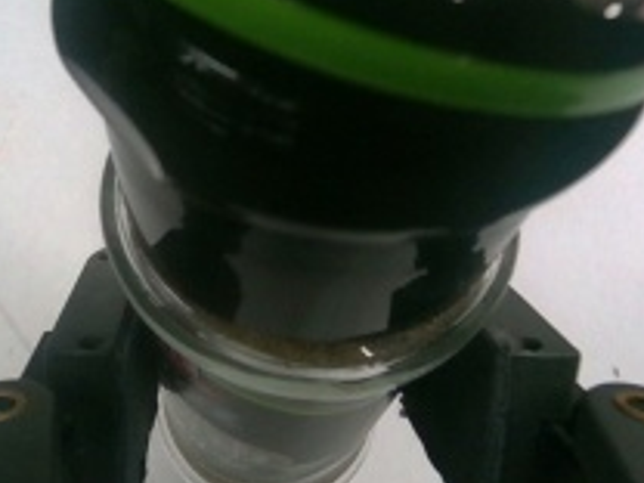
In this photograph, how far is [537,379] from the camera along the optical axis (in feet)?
0.248

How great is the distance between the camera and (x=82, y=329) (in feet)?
0.241

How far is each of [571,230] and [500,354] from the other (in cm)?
14.3

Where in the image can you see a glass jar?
[366, 116]

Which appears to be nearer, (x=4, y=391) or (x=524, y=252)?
(x=4, y=391)

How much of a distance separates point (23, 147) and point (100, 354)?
16.2cm

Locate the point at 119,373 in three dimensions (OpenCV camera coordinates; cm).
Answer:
(-2.2, 1.4, 6.9)

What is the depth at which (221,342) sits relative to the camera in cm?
6.4

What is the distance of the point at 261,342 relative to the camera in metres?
0.064

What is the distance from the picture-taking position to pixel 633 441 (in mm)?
66

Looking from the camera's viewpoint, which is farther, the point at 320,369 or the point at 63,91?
the point at 63,91

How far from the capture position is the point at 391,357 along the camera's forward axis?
0.219 ft

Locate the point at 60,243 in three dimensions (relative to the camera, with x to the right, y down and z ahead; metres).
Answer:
(-0.077, 0.000, 0.189)

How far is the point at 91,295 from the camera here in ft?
0.266

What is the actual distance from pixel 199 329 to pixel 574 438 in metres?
0.040

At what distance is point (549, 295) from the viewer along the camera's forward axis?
0.196m

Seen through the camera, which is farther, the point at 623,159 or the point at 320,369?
the point at 623,159
